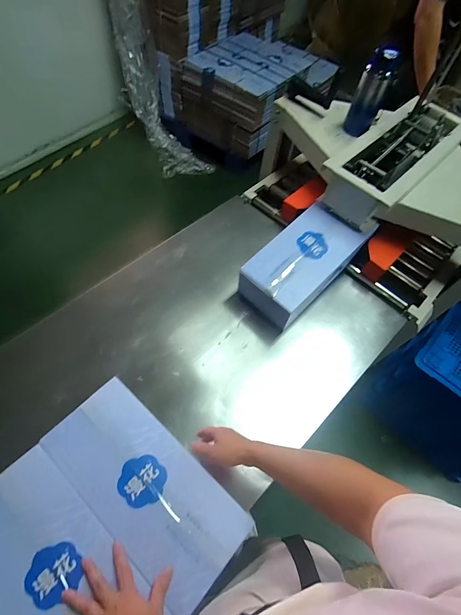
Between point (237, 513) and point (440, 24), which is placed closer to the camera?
point (237, 513)

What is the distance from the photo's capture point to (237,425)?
2.489 ft

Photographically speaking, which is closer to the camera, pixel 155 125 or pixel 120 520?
pixel 120 520

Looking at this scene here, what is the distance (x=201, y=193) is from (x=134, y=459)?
2272mm

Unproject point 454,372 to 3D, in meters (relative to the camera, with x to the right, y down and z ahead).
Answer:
(0.824, 0.243, 1.152)

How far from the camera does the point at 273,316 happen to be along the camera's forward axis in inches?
33.68

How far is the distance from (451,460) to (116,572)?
1.49m

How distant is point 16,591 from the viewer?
45.2cm

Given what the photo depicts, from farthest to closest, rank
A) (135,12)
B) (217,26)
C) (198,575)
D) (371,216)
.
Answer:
(217,26)
(135,12)
(371,216)
(198,575)

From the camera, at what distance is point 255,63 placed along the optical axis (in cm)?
221.0

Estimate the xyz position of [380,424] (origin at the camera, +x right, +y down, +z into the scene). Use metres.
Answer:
(0.708, 0.560, 1.450)

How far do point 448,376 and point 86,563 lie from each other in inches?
48.57

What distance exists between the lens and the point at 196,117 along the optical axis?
2.36 m

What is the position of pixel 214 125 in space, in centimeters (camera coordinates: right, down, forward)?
(-11.8, -127.9, 231.9)

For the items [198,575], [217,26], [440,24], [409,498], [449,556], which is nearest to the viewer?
[449,556]

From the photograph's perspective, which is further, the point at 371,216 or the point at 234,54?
the point at 234,54

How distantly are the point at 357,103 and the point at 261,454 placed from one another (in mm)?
1008

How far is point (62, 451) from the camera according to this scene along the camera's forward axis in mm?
578

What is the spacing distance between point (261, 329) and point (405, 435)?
101.8cm

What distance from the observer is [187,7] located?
2020 mm

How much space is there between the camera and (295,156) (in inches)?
49.97

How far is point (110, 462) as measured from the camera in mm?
569

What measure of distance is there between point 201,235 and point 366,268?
0.54 metres
